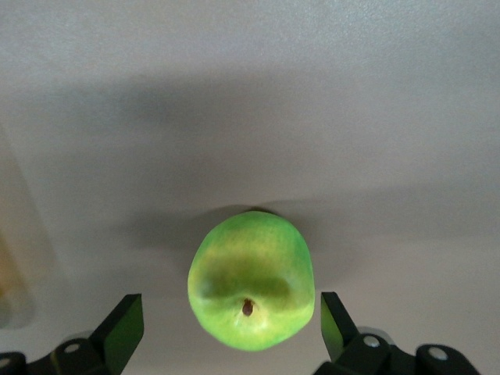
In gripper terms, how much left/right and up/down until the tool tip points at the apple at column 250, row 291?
0.4 in to the right, 0.2 in up

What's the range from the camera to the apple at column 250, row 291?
roughly 6.4 in

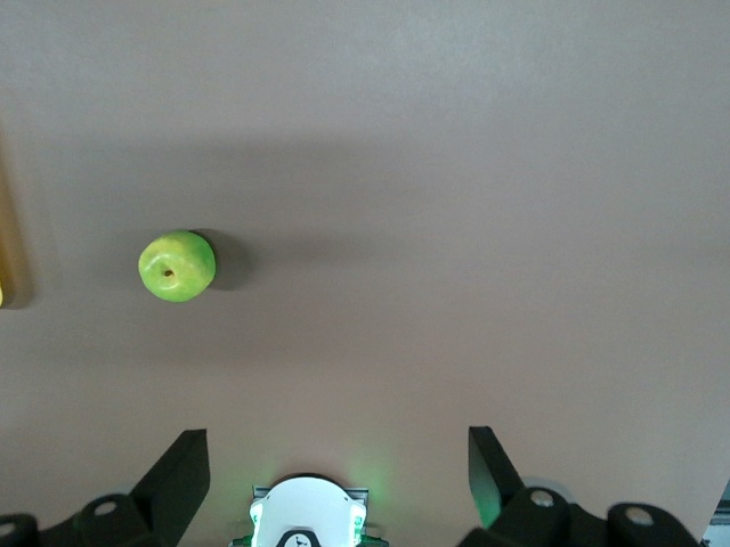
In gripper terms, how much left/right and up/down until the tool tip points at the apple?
7.8 in to the left, 1.3 in up

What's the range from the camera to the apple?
roughly 19.3 in

